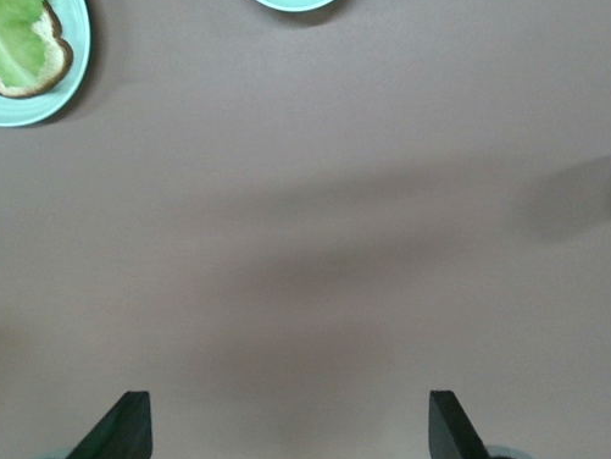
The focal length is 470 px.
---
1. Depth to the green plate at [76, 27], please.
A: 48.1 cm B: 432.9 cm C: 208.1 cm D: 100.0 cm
A
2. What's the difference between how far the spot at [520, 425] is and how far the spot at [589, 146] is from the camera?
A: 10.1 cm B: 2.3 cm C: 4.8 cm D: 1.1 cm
A
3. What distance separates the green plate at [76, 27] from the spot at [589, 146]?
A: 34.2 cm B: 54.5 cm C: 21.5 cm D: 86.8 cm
B
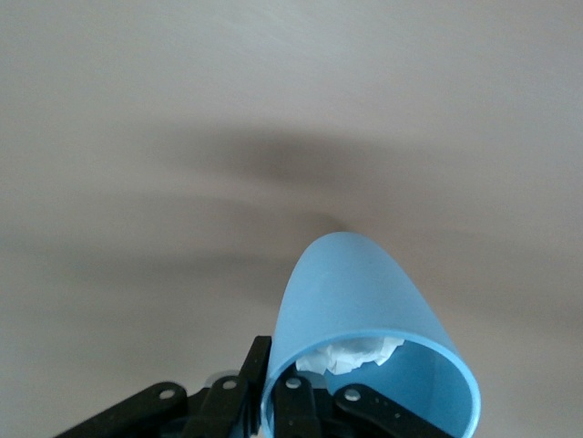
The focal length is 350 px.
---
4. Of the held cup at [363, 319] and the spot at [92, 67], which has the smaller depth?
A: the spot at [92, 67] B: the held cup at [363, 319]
B
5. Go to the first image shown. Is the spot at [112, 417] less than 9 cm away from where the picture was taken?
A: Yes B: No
B
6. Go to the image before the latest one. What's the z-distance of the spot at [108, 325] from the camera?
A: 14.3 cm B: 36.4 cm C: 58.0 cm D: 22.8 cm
C
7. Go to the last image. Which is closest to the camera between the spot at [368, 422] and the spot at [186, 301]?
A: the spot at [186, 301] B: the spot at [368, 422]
B
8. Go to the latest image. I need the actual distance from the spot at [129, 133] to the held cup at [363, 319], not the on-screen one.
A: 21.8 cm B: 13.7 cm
A
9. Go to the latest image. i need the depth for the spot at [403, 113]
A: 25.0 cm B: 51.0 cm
A
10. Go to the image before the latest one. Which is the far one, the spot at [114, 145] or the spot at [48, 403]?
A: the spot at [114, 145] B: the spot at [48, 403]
B
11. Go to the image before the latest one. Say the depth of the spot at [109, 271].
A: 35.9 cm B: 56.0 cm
B
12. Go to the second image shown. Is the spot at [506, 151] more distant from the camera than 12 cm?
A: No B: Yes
B
